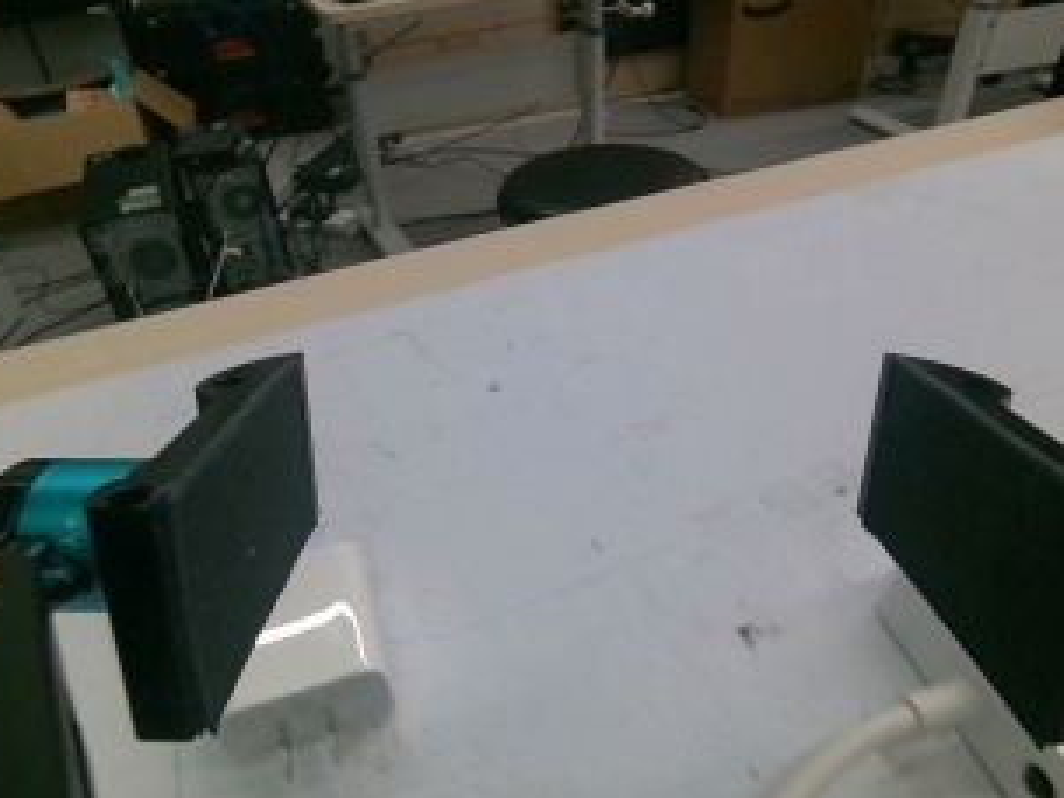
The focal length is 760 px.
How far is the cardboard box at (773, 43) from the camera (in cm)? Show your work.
Real span ≈ 61.8 cm
Edges: (691, 43), (869, 43)
Apparent span = 869 − 691 = 178 px
Distance from the camera = focal length × real span ÷ apparent span = 760 × 61.8 ÷ 178 = 263.9 cm
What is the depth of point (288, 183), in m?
2.325
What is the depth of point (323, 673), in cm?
21.3
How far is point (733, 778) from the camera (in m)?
0.202
